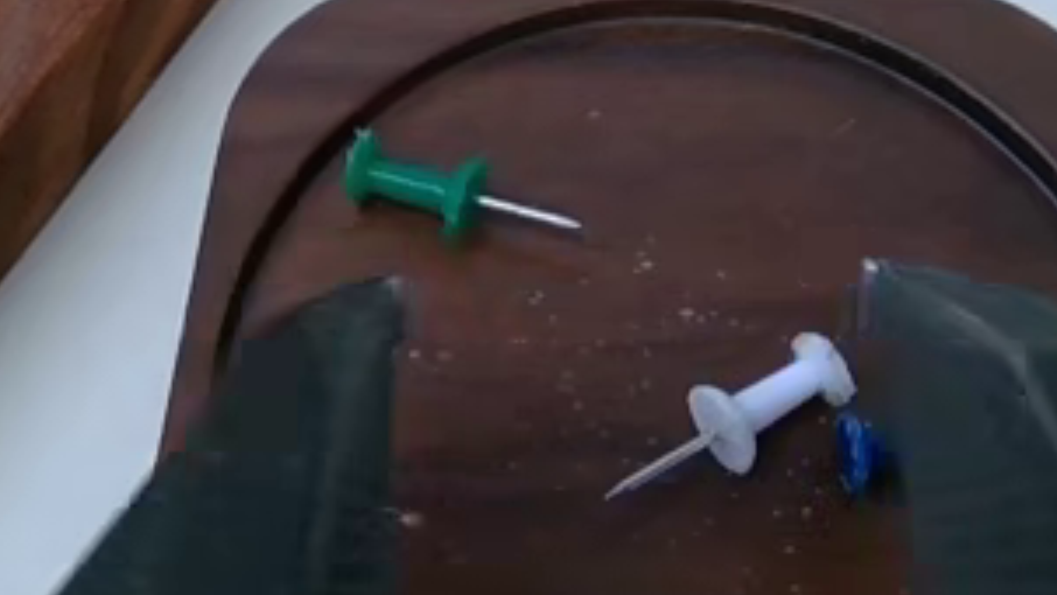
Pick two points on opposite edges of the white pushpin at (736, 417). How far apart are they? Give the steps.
Actual span ≈ 2.2 cm
Edges: (634, 488), (836, 349)
Apparent span = √((836 − 634)² + (488 − 349)²) = 245 px
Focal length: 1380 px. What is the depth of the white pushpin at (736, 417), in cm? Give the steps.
Depth = focal length × actual span ÷ apparent span = 1380 × 2.2 ÷ 245 = 12.4 cm
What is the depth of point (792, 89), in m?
0.134
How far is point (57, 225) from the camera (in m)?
0.137
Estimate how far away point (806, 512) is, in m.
0.114
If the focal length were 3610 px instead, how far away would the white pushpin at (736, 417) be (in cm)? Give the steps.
Depth = focal length × actual span ÷ apparent span = 3610 × 2.2 ÷ 245 = 32.4 cm
